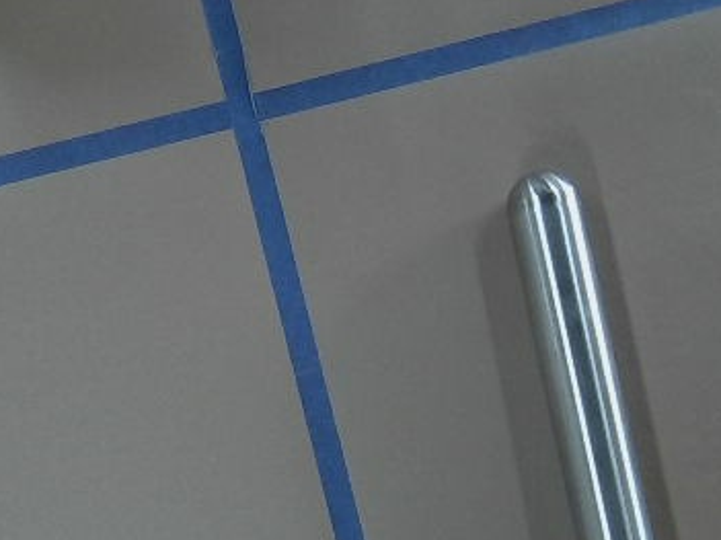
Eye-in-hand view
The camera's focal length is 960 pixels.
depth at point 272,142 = 33.2 centimetres
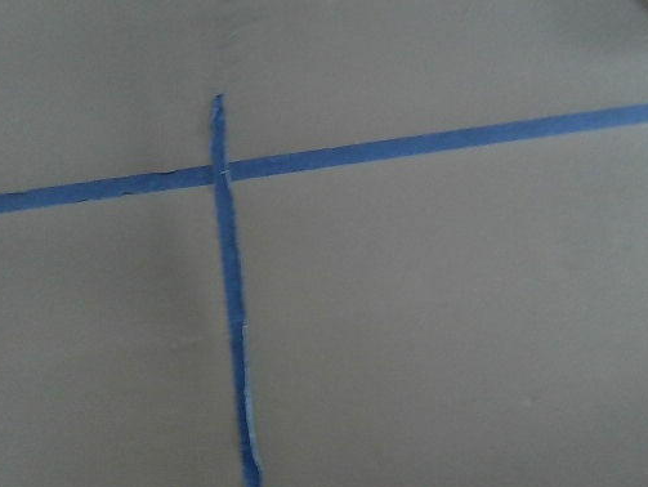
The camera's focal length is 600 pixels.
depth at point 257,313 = 29.6 centimetres
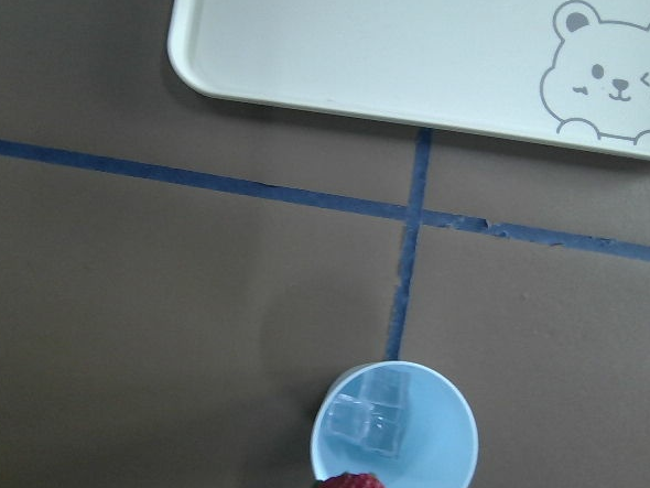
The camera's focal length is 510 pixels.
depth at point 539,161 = 34.4 centimetres
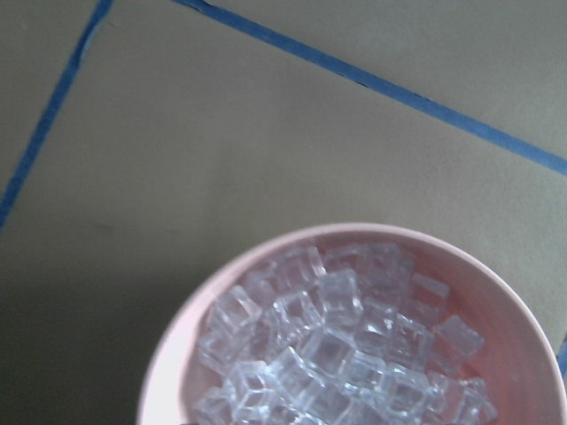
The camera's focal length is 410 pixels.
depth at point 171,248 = 29.0 centimetres
